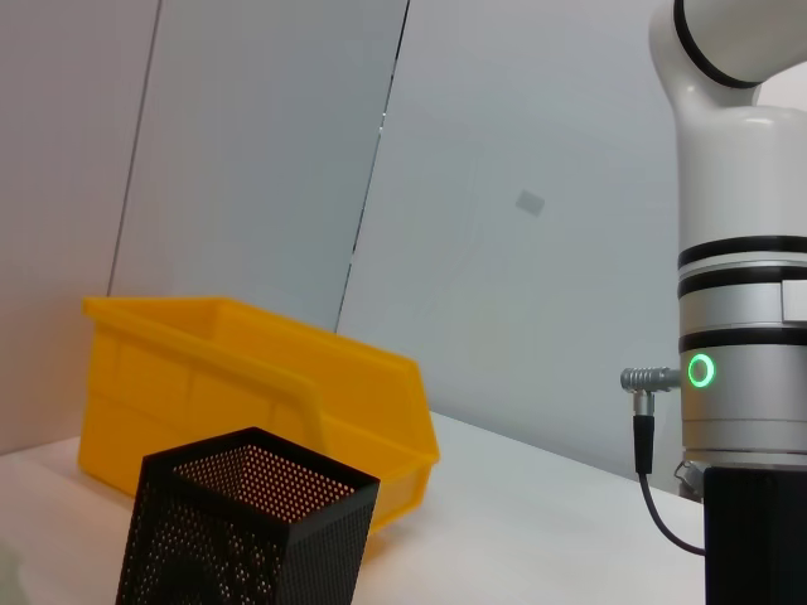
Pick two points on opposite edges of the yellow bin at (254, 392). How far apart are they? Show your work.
Physical size ≈ 24.2 cm
Opposite edges: (87, 380), (438, 447)
Size in pixels = √((438 − 87)² + (447 − 380)²) = 357 px
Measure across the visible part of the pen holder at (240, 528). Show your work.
Physical size ≈ 9.8 cm
Opposite edges: (131, 516), (371, 516)
Size in pixels = 371 − 131 = 240 px
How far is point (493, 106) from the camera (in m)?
0.891
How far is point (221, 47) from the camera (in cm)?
62.3
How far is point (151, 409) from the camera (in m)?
0.490
